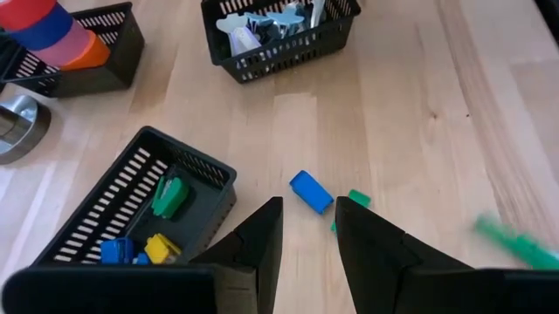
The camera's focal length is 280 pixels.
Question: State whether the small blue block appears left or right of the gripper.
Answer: right

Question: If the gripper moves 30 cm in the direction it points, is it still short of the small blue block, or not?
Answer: no

